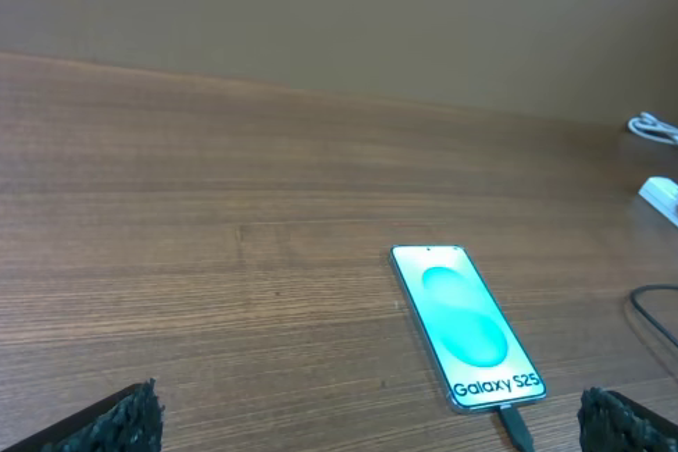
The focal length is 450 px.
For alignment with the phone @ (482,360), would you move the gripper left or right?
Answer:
right
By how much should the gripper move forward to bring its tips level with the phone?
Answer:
approximately 16.7 cm
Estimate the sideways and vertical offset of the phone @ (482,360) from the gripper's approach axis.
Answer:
right 6.9 cm / down 12.5 cm
